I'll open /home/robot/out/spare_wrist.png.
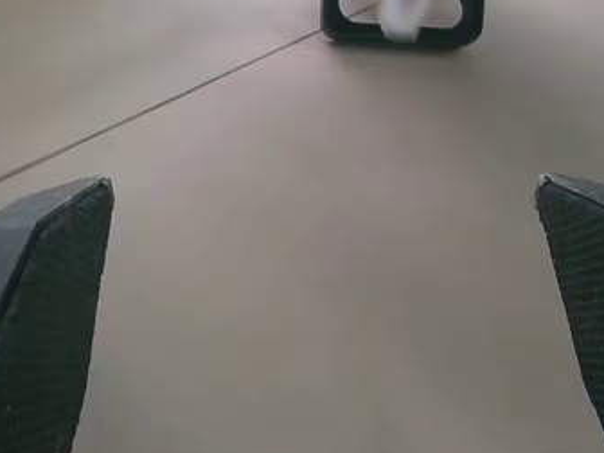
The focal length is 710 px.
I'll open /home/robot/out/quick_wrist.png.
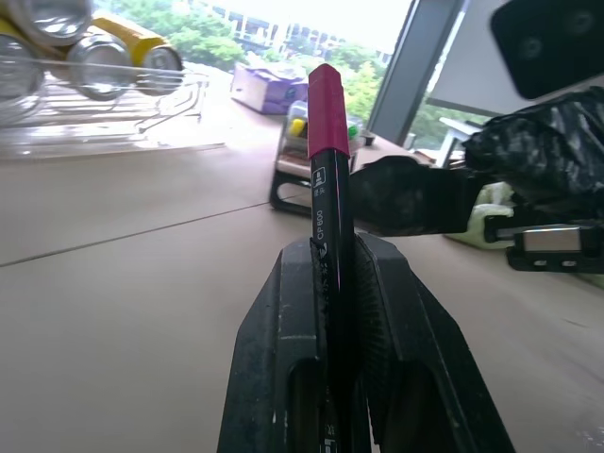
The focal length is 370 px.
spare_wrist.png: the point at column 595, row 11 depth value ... 15 inches.
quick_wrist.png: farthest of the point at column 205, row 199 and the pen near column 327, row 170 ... The point at column 205, row 199.
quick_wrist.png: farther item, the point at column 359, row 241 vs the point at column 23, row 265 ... The point at column 23, row 265.
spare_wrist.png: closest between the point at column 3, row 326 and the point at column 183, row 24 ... The point at column 3, row 326.
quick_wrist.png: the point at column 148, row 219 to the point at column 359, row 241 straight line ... 9 inches.
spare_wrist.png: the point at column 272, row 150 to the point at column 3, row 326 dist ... 8 inches.
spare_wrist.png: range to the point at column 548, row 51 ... 13 inches.
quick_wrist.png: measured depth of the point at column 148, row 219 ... 11 inches.
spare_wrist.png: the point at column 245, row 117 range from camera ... 11 inches.
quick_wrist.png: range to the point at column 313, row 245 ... 4 inches.
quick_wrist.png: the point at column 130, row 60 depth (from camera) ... 13 inches.
